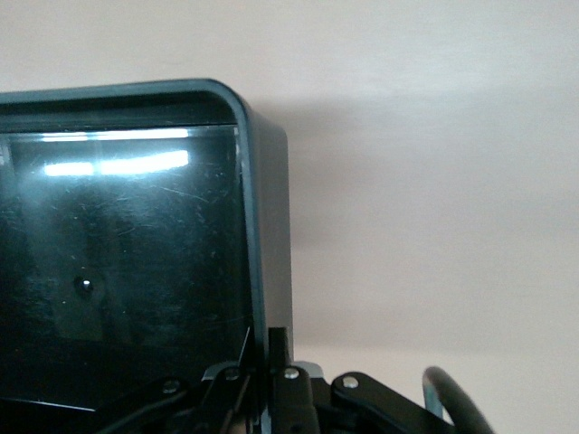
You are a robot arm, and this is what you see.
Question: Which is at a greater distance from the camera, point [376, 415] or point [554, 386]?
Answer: point [554, 386]

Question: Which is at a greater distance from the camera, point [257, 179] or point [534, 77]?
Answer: point [534, 77]

